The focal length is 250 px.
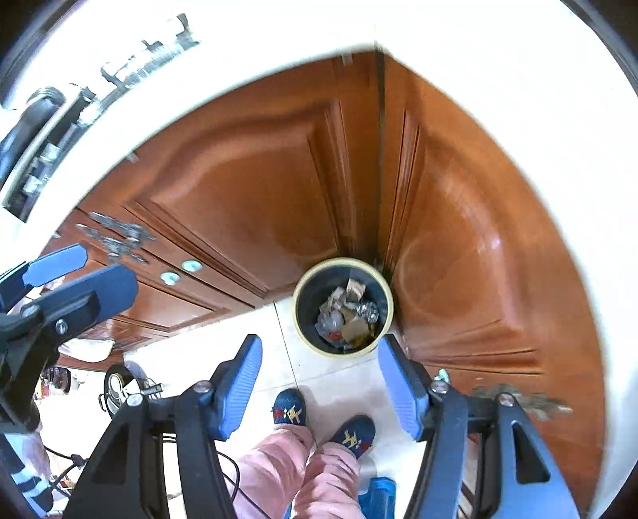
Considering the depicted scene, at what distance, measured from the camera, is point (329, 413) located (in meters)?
0.686

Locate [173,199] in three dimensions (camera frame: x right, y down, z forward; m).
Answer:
(-0.189, -0.096, 0.263)

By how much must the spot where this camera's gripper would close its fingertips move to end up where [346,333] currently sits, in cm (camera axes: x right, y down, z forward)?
(7.6, 13.4, 55.3)

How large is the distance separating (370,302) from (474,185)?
0.577 metres

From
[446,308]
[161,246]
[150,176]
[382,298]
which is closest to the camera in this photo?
[150,176]

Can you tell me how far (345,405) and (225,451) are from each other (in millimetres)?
506

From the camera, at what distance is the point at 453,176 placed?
169mm

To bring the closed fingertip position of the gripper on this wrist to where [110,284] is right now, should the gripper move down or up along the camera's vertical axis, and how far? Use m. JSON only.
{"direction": "up", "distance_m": 0.033}

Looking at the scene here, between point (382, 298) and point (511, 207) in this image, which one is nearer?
point (511, 207)

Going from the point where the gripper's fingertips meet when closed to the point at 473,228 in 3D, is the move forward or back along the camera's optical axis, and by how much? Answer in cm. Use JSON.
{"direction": "forward", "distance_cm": 3.8}

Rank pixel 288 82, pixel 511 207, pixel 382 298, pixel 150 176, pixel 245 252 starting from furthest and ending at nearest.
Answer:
pixel 382 298, pixel 245 252, pixel 150 176, pixel 288 82, pixel 511 207

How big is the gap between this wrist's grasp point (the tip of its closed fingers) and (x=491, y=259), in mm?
141

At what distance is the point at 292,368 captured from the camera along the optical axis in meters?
0.751

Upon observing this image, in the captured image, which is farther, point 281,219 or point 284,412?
point 284,412

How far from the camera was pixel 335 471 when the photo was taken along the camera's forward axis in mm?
452

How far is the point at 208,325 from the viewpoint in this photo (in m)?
0.844

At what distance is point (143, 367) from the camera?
2.752ft

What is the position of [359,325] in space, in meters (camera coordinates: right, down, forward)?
(0.110, 0.146, 0.670)

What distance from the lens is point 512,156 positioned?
89 millimetres

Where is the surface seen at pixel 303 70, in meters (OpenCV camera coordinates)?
(-0.015, -0.181, 0.161)

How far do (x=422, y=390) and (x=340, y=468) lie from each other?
0.601 m

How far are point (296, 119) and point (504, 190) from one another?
21.0cm

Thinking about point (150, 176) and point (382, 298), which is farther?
point (382, 298)

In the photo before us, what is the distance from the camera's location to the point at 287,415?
63.7 cm

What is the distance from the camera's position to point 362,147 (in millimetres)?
284

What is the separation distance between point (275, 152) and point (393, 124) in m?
0.140

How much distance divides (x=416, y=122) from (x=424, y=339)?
37.3 cm
